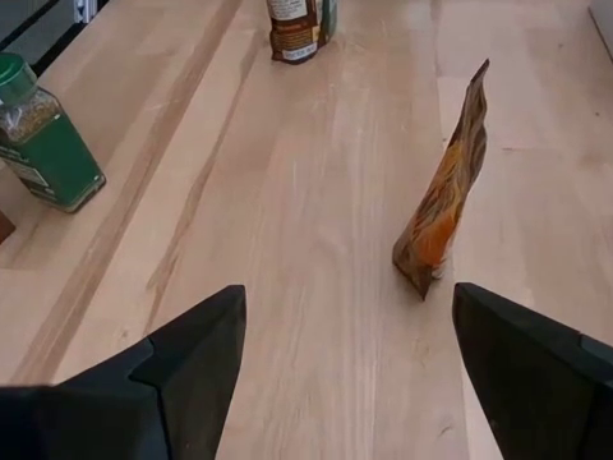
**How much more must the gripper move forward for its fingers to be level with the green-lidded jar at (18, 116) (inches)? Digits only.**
6.6

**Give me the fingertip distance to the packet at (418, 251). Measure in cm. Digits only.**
13.4

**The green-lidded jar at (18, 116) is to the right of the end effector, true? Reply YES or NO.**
NO.

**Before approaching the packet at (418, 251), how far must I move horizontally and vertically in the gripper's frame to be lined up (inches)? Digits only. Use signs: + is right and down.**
[2.0, 1.4]

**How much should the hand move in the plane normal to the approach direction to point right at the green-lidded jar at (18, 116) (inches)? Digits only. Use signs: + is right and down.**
[-7.6, -1.3]

